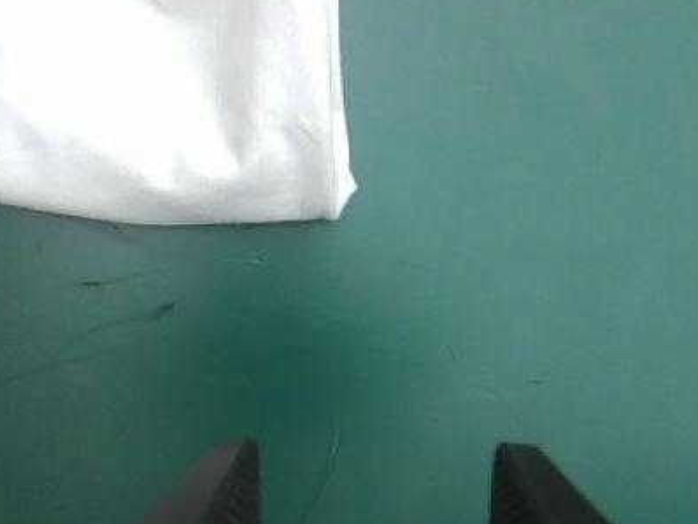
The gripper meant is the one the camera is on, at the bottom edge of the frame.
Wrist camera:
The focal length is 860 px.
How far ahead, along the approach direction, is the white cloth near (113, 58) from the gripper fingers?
Looks like 11.5cm.
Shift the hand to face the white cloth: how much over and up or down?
6.4cm to the left and 4.8cm up should do it.
